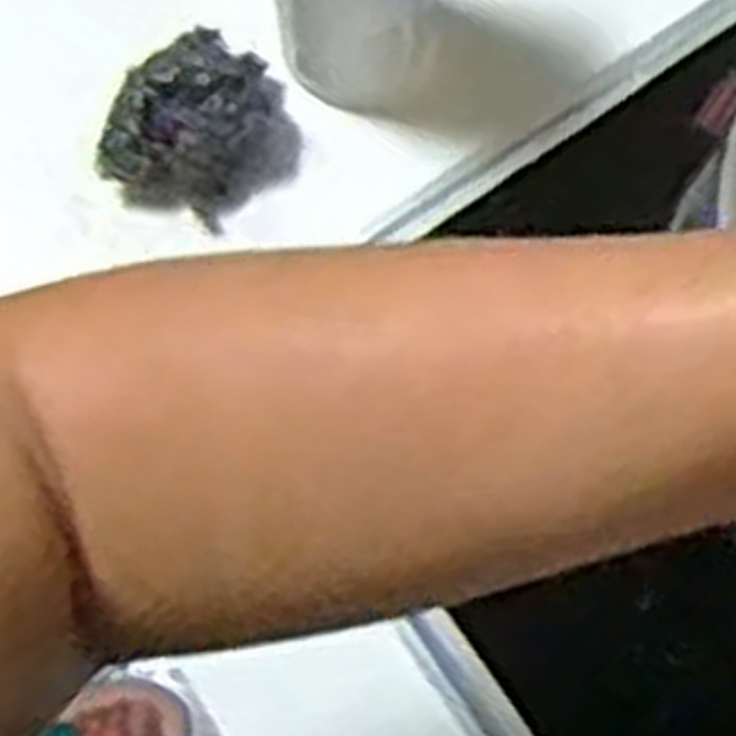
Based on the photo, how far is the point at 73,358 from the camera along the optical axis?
1.273 feet

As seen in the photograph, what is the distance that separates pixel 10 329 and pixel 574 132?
1.332 feet

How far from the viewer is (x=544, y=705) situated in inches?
27.58

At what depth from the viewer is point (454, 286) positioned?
0.37 metres

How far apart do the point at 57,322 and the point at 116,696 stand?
1117 millimetres

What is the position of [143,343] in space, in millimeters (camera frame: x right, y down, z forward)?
(-48, -5, 387)

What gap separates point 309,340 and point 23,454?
0.226 feet

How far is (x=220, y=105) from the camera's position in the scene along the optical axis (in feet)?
2.33

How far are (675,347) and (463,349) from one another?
43mm

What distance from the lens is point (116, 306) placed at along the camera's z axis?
389 millimetres

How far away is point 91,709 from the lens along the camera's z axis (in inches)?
57.18

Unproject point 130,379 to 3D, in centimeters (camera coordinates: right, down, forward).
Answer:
(-5.1, 0.2, 38.6)

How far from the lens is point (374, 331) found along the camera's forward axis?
0.38m

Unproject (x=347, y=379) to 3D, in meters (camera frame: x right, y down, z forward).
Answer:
(-0.004, 0.002, 0.375)

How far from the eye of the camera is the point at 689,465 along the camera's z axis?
364mm

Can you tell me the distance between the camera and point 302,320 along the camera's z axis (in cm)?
38.0
